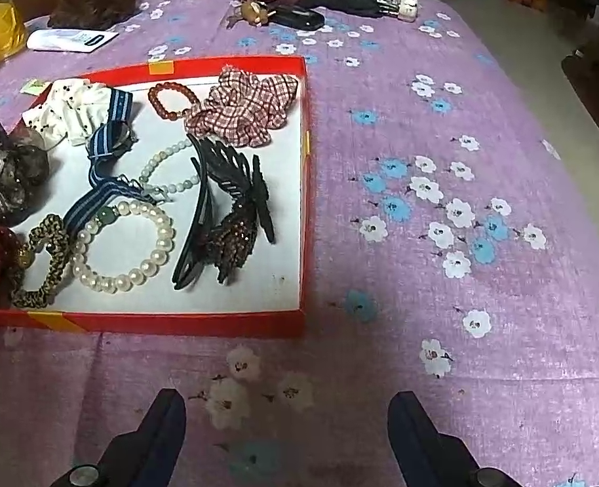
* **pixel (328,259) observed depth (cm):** 24.5
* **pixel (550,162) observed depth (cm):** 31.3
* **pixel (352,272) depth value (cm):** 24.0
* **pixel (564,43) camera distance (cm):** 253.0
